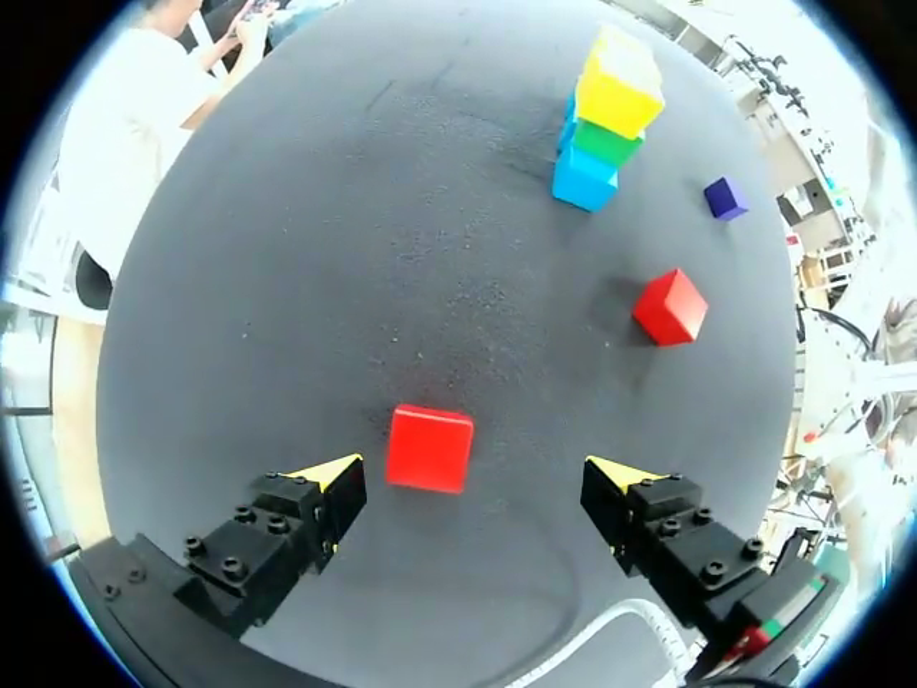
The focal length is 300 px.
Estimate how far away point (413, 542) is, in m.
0.132
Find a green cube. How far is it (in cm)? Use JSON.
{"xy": [612, 149], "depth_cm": 12.1}
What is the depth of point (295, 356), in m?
0.131
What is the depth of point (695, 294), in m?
0.137
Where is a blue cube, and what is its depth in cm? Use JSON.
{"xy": [583, 179], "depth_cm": 13.7}
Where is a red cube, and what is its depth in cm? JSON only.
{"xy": [431, 440], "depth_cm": 11.0}
